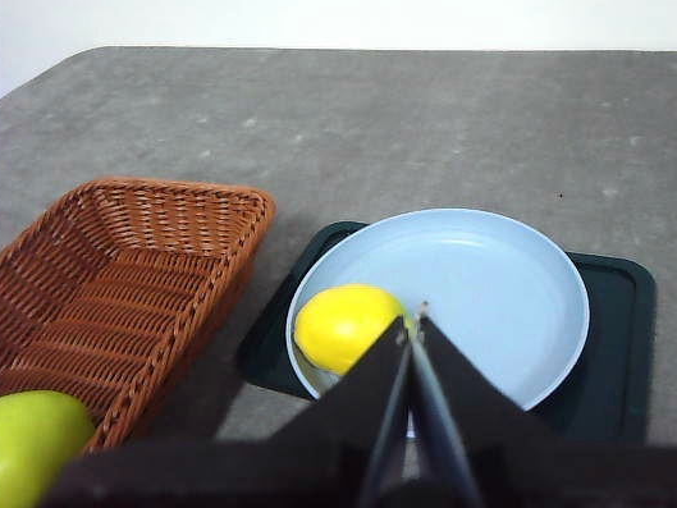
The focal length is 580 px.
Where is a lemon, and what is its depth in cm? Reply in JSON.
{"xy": [344, 317], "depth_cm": 34.7}
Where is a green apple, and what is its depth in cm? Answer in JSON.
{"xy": [40, 426], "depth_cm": 29.9}
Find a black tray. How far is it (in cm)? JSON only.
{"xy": [600, 401], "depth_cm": 34.2}
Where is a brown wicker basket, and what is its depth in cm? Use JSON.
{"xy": [120, 282], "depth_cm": 47.6}
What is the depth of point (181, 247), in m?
0.495
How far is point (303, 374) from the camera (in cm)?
35.4
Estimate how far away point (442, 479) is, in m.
0.093
